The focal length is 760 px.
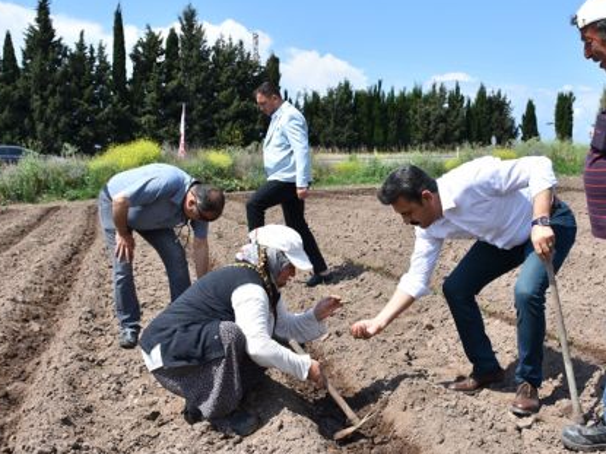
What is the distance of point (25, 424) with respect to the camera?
4.01 metres

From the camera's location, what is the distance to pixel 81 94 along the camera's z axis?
32.3 m

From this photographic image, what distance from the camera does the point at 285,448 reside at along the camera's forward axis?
11.3 feet

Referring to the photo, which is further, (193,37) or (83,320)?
(193,37)

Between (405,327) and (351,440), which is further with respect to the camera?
(405,327)

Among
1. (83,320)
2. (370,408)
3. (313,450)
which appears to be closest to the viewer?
(313,450)

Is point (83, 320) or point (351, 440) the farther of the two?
point (83, 320)

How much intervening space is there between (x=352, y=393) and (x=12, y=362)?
239cm

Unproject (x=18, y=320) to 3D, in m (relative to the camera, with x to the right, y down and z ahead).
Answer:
(-2.24, 0.74, 6.13)

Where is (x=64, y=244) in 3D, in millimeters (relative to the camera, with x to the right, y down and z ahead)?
(-3062, 226, 10000)

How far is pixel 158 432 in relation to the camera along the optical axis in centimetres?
389

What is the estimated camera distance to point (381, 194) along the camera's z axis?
3512 millimetres

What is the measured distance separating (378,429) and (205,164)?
15.4 m

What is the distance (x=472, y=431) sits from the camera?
3.57 metres

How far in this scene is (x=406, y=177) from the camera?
138 inches

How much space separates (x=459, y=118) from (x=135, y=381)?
32592 millimetres

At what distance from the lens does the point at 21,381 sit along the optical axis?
192 inches

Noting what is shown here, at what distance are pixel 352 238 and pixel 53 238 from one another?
171 inches

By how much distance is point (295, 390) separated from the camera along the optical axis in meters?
4.46

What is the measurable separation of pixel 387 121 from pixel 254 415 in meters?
32.7

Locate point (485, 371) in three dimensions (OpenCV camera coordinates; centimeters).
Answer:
(101, 80, 418)

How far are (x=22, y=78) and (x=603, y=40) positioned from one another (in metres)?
32.0

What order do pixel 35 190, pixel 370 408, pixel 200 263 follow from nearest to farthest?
pixel 370 408, pixel 200 263, pixel 35 190
